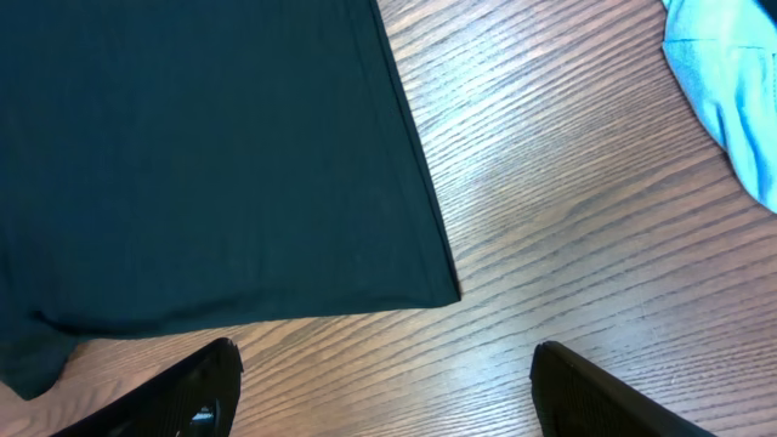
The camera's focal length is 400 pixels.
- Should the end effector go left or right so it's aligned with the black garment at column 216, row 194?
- Left.
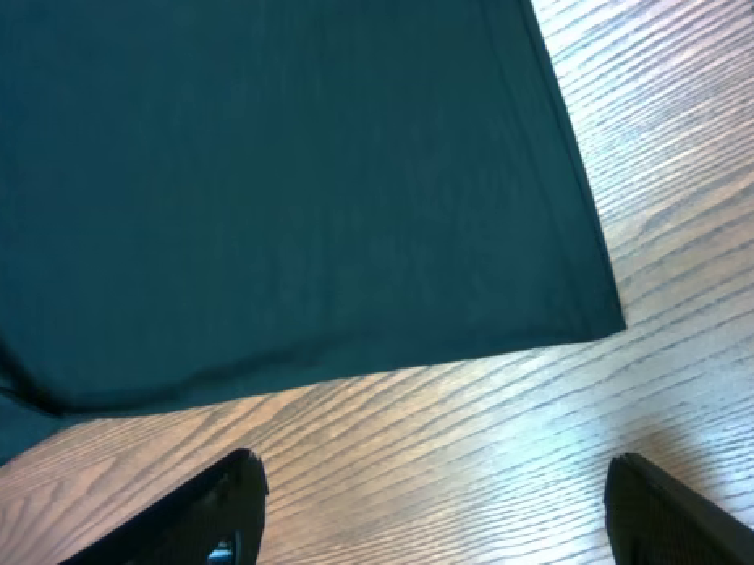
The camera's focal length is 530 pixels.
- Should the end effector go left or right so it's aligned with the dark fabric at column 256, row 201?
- Left.
